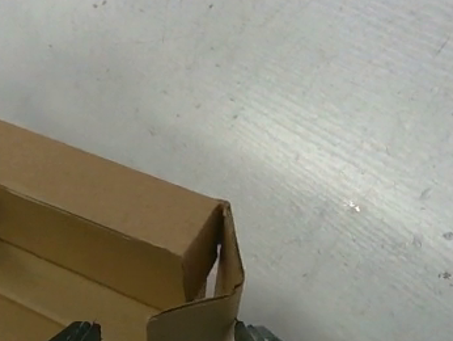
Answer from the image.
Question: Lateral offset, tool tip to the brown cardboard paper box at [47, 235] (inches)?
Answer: Left: 1.7 in.

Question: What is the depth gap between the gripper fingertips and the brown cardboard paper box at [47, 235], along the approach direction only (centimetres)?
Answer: 4.7 cm.

